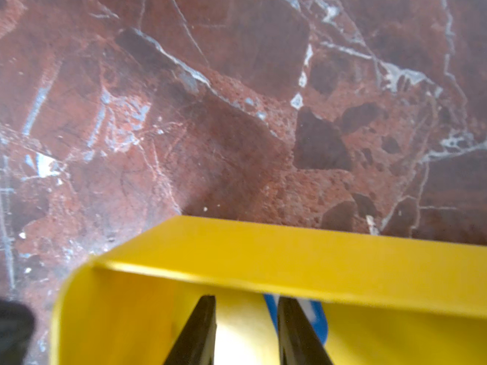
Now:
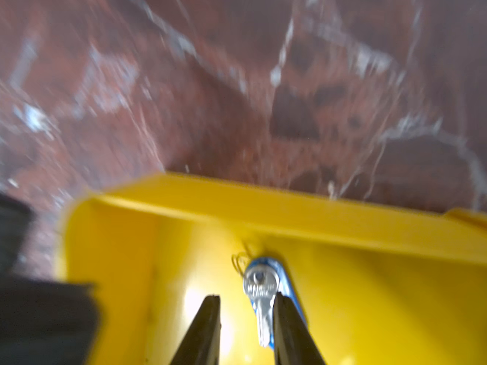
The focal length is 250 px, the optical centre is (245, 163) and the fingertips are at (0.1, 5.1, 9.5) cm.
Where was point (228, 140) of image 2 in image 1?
[249, 174]
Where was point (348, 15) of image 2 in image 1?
[371, 31]
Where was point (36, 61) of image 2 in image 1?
[48, 107]
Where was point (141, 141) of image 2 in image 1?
[154, 182]
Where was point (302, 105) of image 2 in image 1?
[329, 131]
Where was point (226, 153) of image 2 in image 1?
[247, 189]
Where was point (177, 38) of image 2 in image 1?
[189, 71]
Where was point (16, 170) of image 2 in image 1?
[24, 220]
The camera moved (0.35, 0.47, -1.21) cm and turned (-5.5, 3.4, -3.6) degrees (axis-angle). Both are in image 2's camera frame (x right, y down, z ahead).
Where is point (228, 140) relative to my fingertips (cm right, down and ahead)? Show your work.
In image 1: (249, 174)
Lens distortion: small, but non-square pixels can throw off triangulation
Depth by eye ~ 12.6 cm
Right of the camera = (x - centre x) * depth / focal length = (228 - 245) * 12.6 / 250 = -0.9 cm
Down from the camera = (y - centre y) * depth / focal length = (140 - 163) * 12.6 / 250 = -1.2 cm
From the fingertips = (right, down, depth) - fingertips = (-0.9, -1.2, 12.6) - (0.1, 5.1, 9.5) = (-1.0, -6.3, 3.1) cm
Would closing now pinch that exact spot? no
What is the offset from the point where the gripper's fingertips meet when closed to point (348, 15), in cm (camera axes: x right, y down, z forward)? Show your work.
In image 1: (371, 31)
Lens distortion: small
With the camera's turn undone = (371, 31) rotated by (5.5, -3.4, 3.6) degrees = (368, 11)
Disparity in x = 368 - 348 = 20 px
Pixels from centre = 368 - 245 = 123 px
Depth = (focal length * move right - pixels from centre * move ahead) / disparity = (250 * 0.35 - 123 * (-1.21)) / 20 = (87.5 - (-148.83)) / 20 = 236.33 / 20 = 11.8 cm
Right of the camera ~ 4.9 cm
Down from the camera ~ -6.5 cm
From the fingertips = (right, down, depth) - fingertips = (4.9, -6.5, 11.8) - (0.1, 5.1, 9.5) = (4.8, -11.6, 2.3) cm
Would closing now pinch that exact spot? no
